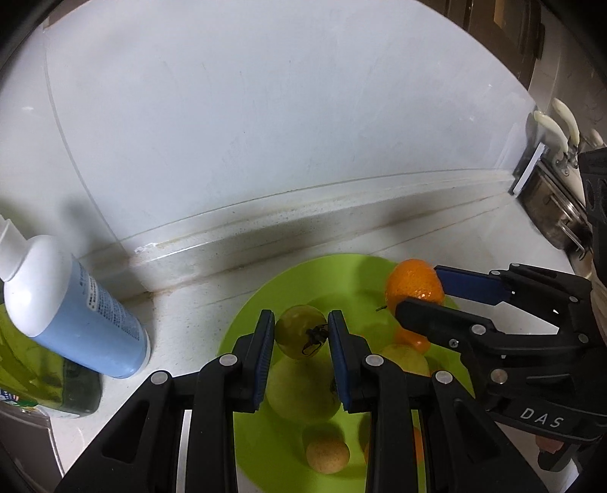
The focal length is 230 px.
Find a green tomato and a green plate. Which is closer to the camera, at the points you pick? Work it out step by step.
Green tomato: pixel (300, 334), depth ≈ 11.0 cm
Green plate: pixel (266, 303), depth ≈ 17.8 cm
Compare the depths: 11.0 < 17.8
Answer: green tomato
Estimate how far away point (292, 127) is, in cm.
14.7
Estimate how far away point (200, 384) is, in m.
0.06
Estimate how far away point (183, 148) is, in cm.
12.6
